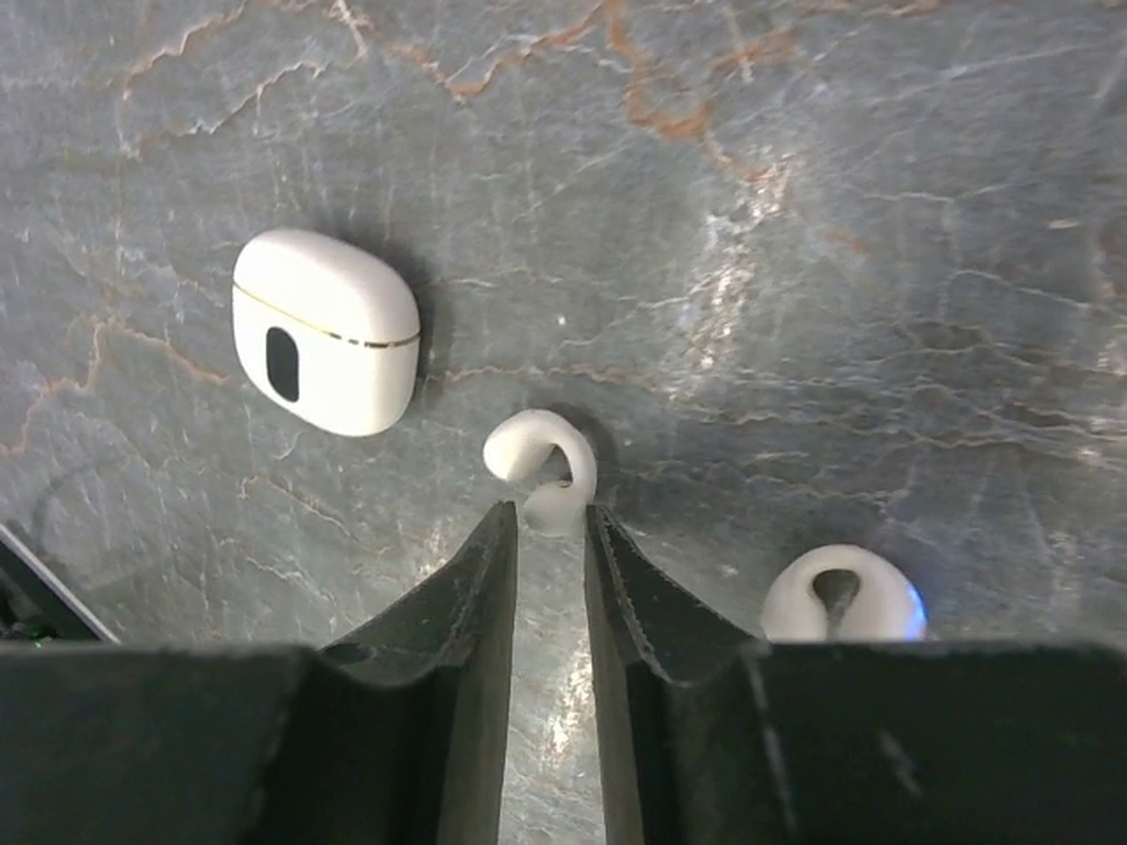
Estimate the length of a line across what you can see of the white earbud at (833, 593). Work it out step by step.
Real span ≈ 2.6 cm
Edge pixels: (768, 593), (916, 593)
Span in the image = 916 - 768 = 148 px
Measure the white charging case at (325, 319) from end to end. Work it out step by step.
Real span ≈ 4.5 cm
Edge pixels: (325, 236), (325, 428)
Span in the image = 428 - 236 = 192 px
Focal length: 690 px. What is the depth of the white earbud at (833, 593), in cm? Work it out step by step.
Depth = focal length * real span / span in the image = 690 * 2.6 / 148 = 12.1 cm
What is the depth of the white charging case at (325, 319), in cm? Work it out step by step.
Depth = focal length * real span / span in the image = 690 * 4.5 / 192 = 16.2 cm
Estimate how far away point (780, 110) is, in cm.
11.2
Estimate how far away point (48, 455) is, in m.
0.32
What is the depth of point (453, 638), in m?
0.08
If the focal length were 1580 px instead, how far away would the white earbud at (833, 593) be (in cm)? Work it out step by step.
Depth = focal length * real span / span in the image = 1580 * 2.6 / 148 = 27.8 cm
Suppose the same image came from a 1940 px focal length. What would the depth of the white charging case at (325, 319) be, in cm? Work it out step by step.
Depth = focal length * real span / span in the image = 1940 * 4.5 / 192 = 45.5 cm
